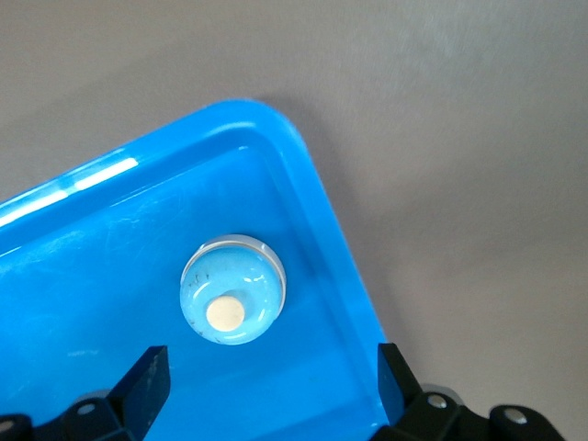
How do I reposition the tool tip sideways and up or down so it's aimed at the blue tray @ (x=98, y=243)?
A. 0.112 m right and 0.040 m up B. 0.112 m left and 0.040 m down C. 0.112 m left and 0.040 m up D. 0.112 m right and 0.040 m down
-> C
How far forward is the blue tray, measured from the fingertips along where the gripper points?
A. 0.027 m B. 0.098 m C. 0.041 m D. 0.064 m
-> D
